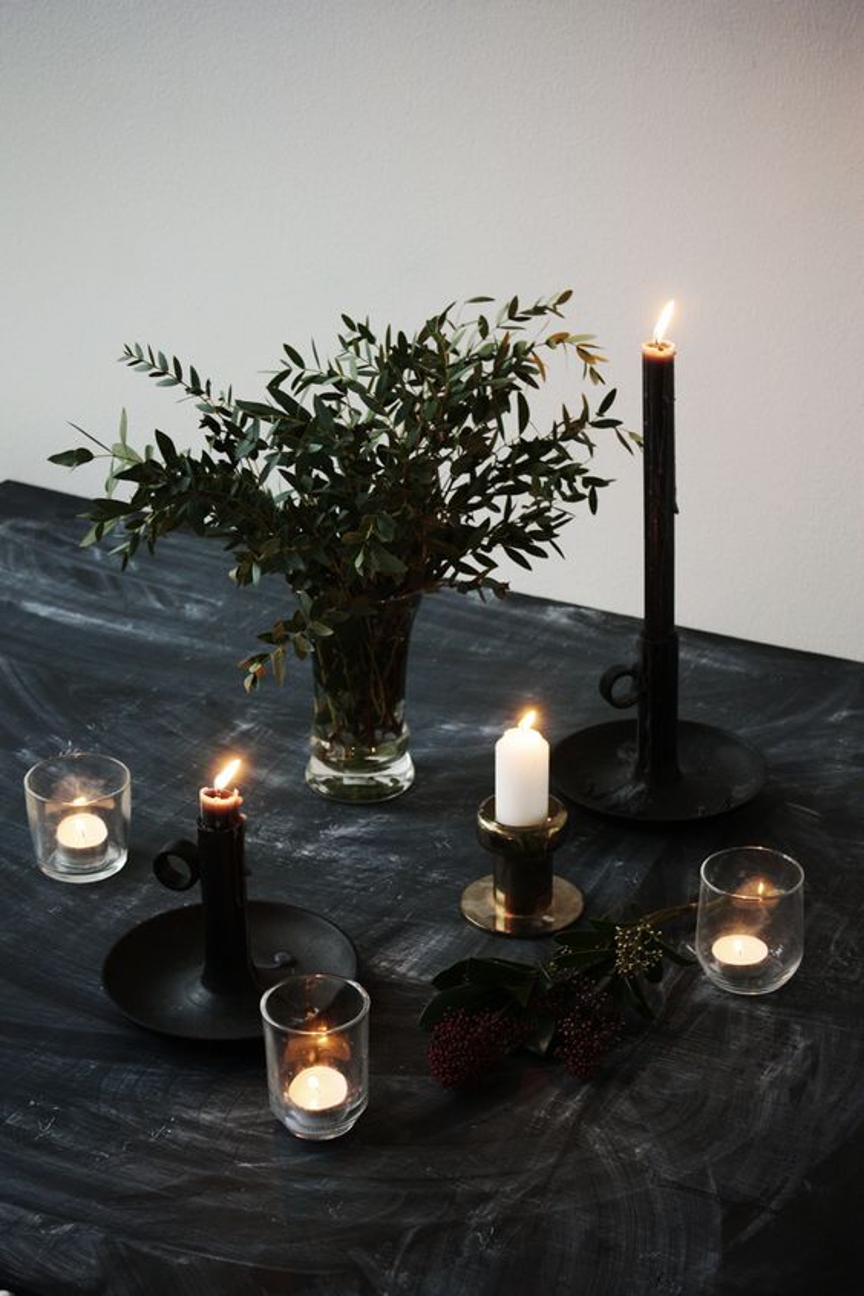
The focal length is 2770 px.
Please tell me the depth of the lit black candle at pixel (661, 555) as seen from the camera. ~191.3 cm
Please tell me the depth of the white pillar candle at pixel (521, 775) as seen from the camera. ~179.5 cm
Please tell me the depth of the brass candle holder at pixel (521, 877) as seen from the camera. ~182.8 cm
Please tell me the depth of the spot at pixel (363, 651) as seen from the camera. ~191.6 cm
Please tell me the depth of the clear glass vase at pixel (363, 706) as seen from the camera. ~194.5 cm
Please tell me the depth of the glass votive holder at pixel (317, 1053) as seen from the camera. ~164.4 cm
